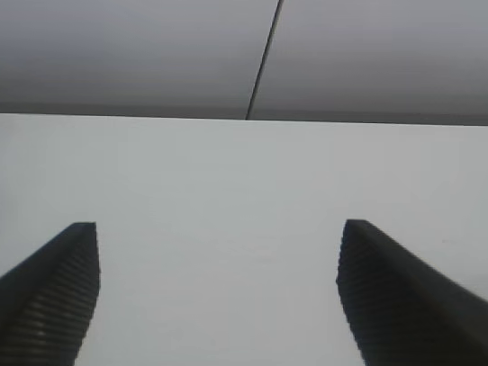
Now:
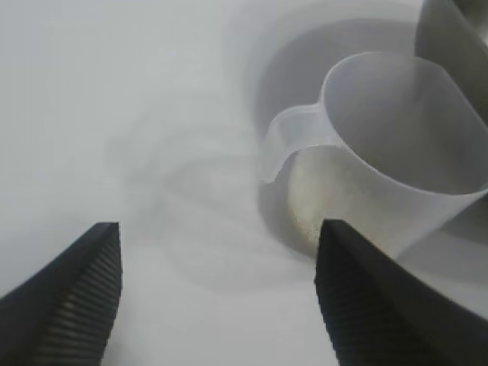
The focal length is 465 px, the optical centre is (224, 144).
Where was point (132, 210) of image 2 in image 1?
out of view
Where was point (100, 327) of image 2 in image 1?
on the gripper
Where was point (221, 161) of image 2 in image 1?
out of view
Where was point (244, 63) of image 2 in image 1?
out of view
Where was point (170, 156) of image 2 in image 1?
out of view
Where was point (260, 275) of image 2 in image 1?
out of view
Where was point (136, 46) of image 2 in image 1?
out of view
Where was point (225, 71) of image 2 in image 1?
out of view
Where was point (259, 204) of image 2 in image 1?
out of view
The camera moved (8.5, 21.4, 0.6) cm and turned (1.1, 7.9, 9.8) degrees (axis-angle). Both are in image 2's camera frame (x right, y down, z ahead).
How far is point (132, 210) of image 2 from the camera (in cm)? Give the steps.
Same point in image 1: out of view, so can't triangulate
Estimated depth ≈ 21.5 cm
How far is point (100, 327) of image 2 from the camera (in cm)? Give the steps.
Same point in image 1: it moves with the camera, so can't triangulate
Estimated depth ≈ 10.5 cm
